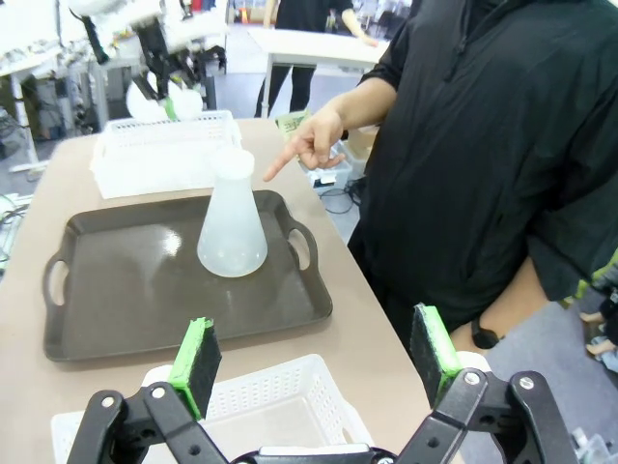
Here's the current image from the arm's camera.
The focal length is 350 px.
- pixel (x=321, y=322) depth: 463 millimetres
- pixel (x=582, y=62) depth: 250 millimetres
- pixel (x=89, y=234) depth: 514 millimetres
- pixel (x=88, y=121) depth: 2182 millimetres
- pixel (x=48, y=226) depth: 514 millimetres
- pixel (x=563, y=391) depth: 1286 millimetres
